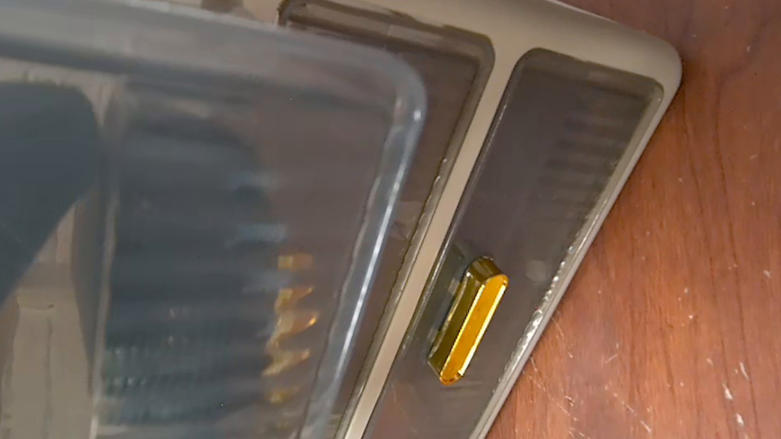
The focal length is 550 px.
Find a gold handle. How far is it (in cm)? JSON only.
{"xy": [483, 282], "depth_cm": 19.0}
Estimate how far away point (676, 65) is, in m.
0.184
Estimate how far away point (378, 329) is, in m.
0.195
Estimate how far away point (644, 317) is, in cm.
20.0
